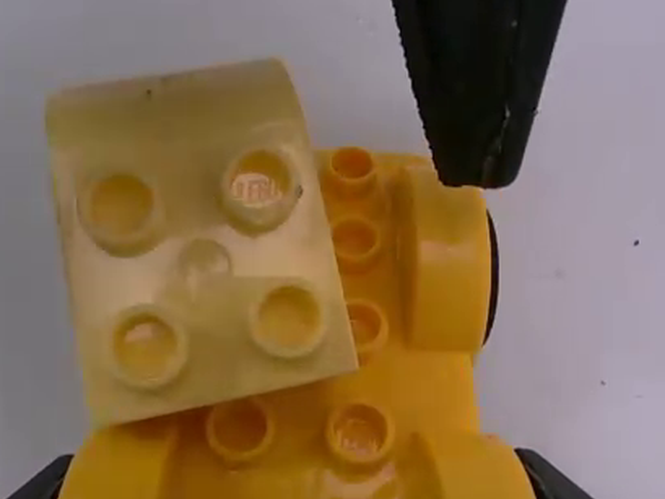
Can you tell how far the spot at pixel [119, 38] is from the camera? Roughly is fine. 16 cm
Checking: how far is the spot at pixel [404, 392] from my camera right now? Roughly is fine. 9 cm
What's the range from the camera to the spot at pixel [161, 467]? Roughly is fine. 7 cm
Is the spot at pixel [73, 231] at less than 10 cm from the camera? yep
depth of the spot at pixel [470, 397]
Roughly is fine. 9 cm
